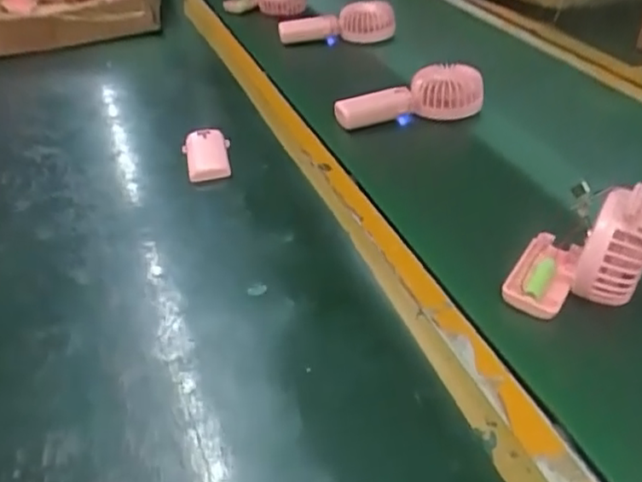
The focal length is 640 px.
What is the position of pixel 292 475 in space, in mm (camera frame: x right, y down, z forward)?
(-17, 142, 386)

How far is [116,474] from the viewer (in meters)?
0.39

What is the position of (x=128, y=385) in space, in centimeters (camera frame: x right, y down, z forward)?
(-13.7, 10.2, 45.3)

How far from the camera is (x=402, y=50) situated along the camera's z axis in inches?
41.59

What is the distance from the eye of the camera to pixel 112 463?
1.310 feet

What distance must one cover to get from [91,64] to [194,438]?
76.5cm

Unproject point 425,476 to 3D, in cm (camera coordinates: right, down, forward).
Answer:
(6.3, 14.2, 38.3)

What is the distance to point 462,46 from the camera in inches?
39.16

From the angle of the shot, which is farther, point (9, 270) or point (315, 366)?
point (9, 270)

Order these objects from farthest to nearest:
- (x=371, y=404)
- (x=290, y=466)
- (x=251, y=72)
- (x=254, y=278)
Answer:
(x=251, y=72)
(x=254, y=278)
(x=371, y=404)
(x=290, y=466)

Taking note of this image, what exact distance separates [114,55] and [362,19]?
388 millimetres

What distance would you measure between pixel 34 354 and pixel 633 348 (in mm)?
480

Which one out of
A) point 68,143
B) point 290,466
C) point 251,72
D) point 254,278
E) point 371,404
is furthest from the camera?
point 251,72

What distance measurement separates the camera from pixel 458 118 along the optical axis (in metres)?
0.78

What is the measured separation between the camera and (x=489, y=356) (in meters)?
0.45

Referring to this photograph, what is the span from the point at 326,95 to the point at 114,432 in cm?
87.7

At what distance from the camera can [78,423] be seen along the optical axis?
430mm

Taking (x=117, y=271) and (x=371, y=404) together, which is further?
(x=117, y=271)

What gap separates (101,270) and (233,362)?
0.570 ft

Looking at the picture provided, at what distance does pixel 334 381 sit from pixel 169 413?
4.52 inches

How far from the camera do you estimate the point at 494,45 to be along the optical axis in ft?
3.10

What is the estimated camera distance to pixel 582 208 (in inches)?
19.78

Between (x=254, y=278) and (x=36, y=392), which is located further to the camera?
(x=254, y=278)
